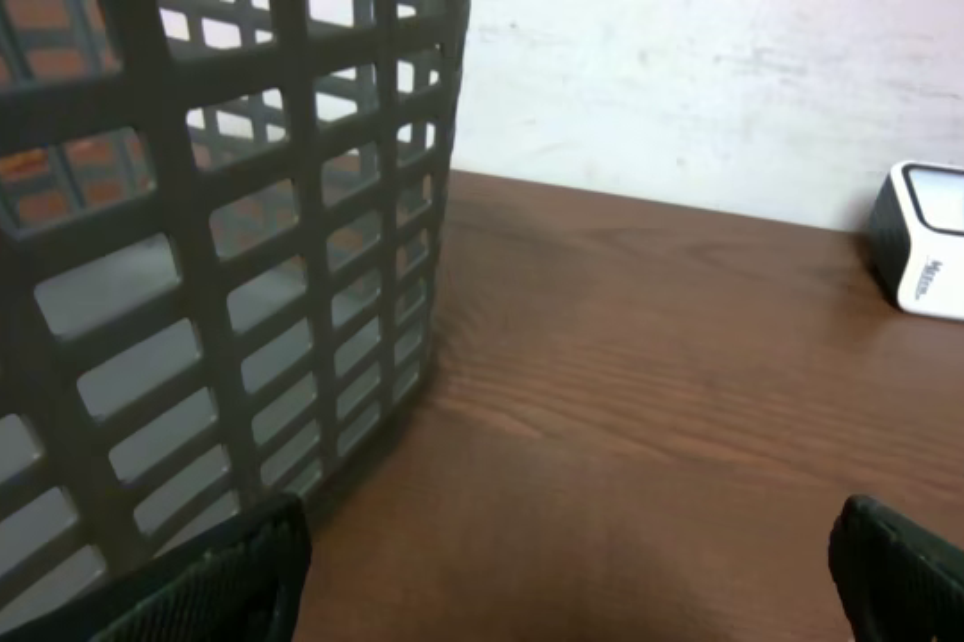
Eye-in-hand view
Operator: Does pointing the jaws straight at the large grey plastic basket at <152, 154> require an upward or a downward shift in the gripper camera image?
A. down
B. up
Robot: B.
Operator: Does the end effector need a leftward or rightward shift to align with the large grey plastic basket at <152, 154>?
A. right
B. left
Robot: B.
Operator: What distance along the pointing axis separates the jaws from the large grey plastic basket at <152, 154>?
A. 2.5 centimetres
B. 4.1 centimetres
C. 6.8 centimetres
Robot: B.
